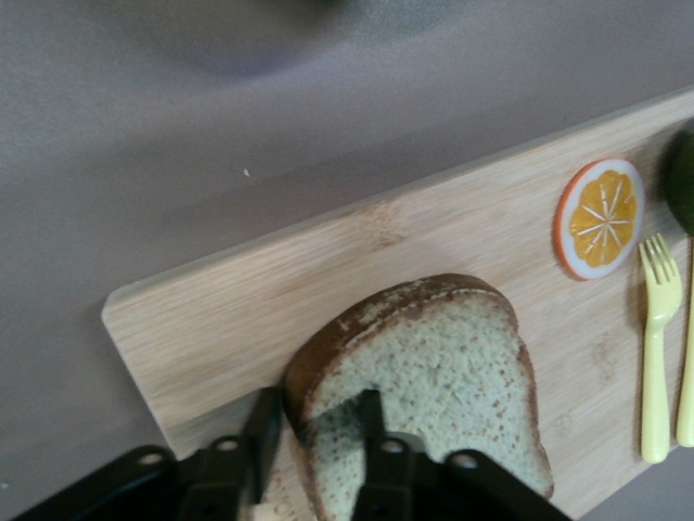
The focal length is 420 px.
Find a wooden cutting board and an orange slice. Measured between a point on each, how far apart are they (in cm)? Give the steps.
Wooden cutting board: at (208, 331), depth ≈ 14.7 cm
Orange slice: at (599, 219), depth ≈ 19.8 cm
Difference in the image plane ≈ 17.3 cm
Depth difference = 19.8 - 14.7 = 5.1 cm
Straight-line distance = √(difference in the image plane² + depth difference²) = √(17.3² + 5.1²) = 18.0 cm
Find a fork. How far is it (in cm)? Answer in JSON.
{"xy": [664, 282], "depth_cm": 21.9}
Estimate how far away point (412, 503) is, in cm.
9.2
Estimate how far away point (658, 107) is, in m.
0.20
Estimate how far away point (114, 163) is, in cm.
13.4
